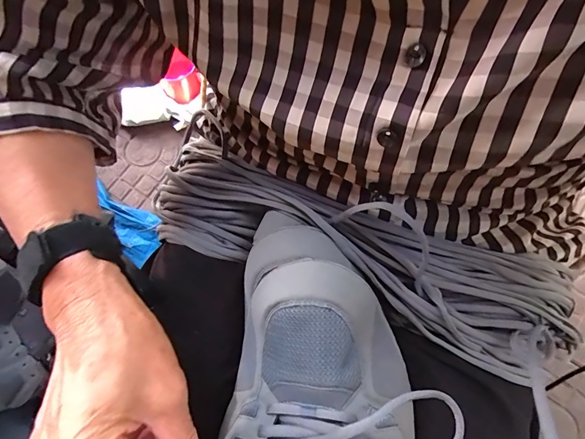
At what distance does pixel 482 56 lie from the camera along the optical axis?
0.557ft

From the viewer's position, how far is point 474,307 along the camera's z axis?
28.6cm

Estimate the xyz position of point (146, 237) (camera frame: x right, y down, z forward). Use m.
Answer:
(-0.302, 0.038, 0.749)

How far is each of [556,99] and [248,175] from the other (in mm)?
209

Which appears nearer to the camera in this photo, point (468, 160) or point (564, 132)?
point (564, 132)

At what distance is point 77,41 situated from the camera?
0.245 meters

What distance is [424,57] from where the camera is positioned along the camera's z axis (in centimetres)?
18.2

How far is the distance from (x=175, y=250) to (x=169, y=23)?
178mm

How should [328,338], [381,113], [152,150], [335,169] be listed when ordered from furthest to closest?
[152,150]
[335,169]
[328,338]
[381,113]

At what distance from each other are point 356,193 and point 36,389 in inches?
20.14

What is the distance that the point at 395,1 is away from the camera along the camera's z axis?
17.7 cm

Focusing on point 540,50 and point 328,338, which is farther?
point 328,338

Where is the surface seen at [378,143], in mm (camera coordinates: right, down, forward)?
(49, -42, 200)

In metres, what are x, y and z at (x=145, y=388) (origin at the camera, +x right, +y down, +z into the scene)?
(-0.076, 0.088, 0.186)

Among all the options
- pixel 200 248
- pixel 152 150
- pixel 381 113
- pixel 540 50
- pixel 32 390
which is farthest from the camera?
pixel 152 150

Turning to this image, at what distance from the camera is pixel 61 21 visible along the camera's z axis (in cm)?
22.8

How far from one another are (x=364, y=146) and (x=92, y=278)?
0.173m

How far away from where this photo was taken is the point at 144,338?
19.7 centimetres

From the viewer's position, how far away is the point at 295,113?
8.52 inches

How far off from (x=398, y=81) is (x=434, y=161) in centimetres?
5.0

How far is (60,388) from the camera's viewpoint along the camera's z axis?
182 millimetres

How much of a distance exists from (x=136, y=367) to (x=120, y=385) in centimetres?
1.1
